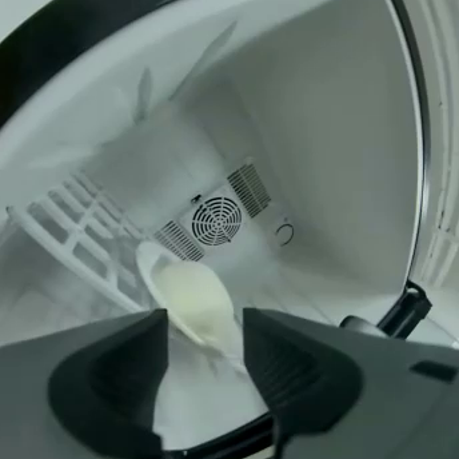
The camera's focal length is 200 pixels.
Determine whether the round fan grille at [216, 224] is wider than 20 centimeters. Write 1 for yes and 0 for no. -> 0
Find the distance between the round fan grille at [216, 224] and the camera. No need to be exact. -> 30 centimeters
